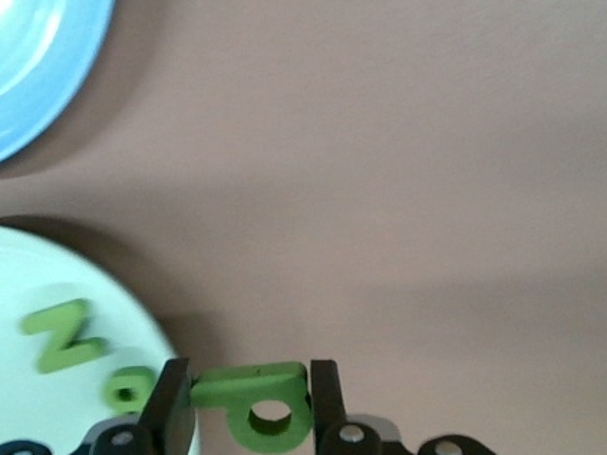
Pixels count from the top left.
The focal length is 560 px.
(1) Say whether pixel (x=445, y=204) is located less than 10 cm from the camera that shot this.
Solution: No.
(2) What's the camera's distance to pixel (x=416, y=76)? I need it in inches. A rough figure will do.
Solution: 9 in.
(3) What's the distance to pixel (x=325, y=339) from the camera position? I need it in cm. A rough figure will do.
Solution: 27 cm.
